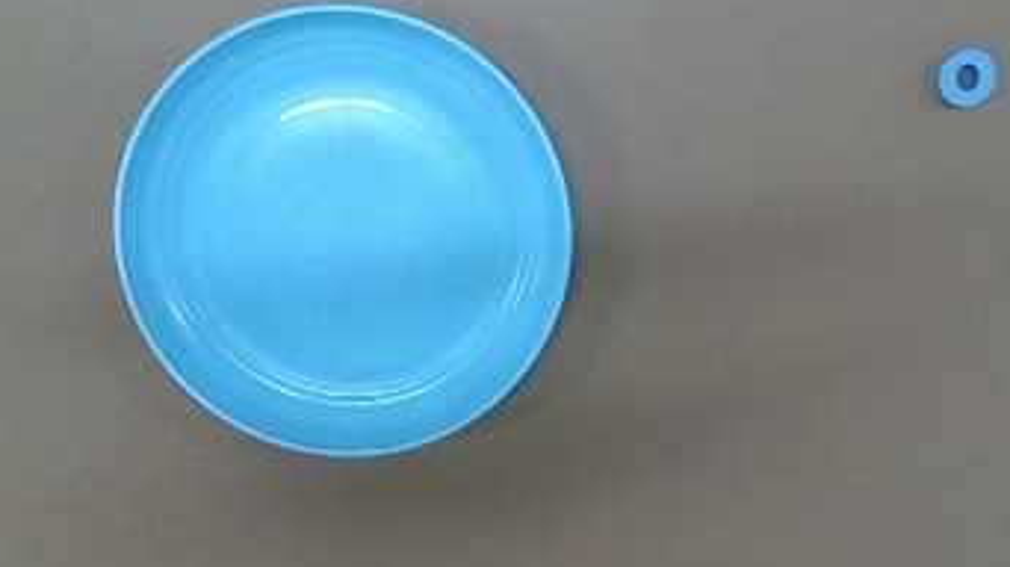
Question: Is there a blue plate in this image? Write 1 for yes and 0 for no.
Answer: 1

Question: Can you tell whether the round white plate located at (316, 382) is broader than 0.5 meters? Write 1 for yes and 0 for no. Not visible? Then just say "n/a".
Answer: n/a

